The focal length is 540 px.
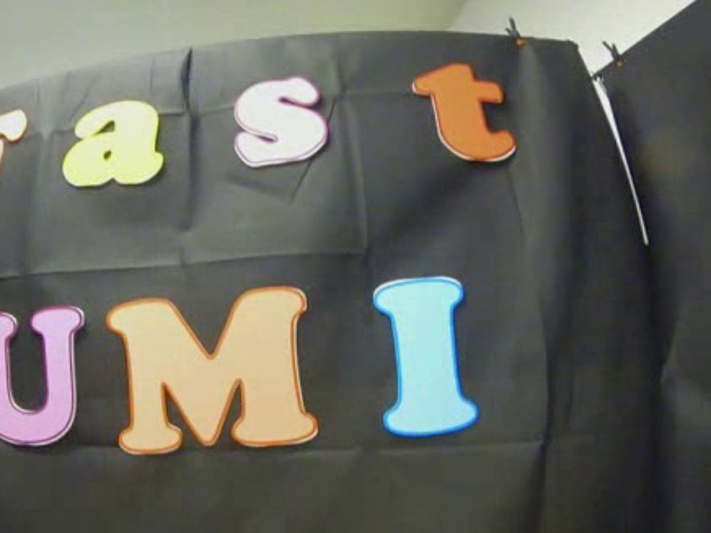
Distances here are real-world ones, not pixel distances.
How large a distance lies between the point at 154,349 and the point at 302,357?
0.26 metres

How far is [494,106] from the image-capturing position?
1.13 metres

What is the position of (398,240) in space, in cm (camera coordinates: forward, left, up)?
(98.2, -8.0, 5.7)

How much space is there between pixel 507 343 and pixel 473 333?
2.55 inches

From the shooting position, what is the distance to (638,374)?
89.8 cm

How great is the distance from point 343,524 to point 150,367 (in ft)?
1.48

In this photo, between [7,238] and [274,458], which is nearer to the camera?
[274,458]

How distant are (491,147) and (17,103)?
3.660ft

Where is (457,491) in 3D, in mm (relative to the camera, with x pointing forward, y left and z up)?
(803, -184, -399)

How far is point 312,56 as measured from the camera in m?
1.17

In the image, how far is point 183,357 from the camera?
87.7 cm

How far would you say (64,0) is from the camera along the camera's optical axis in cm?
166.9

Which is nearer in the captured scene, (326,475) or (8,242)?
(326,475)

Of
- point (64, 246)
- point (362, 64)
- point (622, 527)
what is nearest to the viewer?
point (622, 527)

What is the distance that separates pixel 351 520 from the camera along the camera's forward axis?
779mm

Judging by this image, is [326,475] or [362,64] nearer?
[326,475]

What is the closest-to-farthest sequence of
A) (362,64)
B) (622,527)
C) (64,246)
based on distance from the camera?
(622,527)
(64,246)
(362,64)

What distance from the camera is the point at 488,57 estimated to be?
1.20 metres

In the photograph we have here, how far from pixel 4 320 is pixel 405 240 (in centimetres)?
79.0

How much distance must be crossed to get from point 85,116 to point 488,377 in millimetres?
1048

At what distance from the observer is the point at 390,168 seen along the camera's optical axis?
104.3 centimetres

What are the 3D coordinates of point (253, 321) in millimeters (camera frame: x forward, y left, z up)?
(907, 173, -105)

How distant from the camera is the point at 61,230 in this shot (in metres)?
0.97
